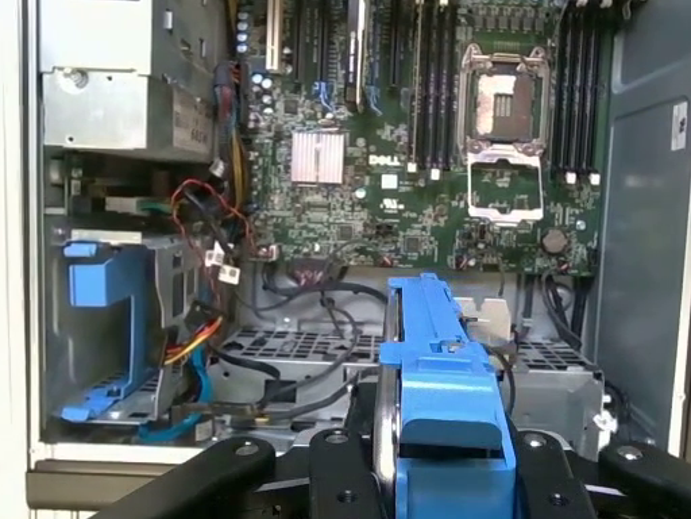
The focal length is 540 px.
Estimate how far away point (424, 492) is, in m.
0.10
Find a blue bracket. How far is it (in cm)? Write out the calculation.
Location: (456, 499)
Edge pixels: (401, 413), (502, 404)
Apparent size = √((502 - 401)² + (413 - 404)²) = 101 px
Real size ≈ 2.0 cm
Depth = focal length × real size / apparent size = 540 × 2.0 / 101 = 10.7 cm
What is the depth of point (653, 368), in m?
0.36
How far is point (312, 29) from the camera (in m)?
0.46
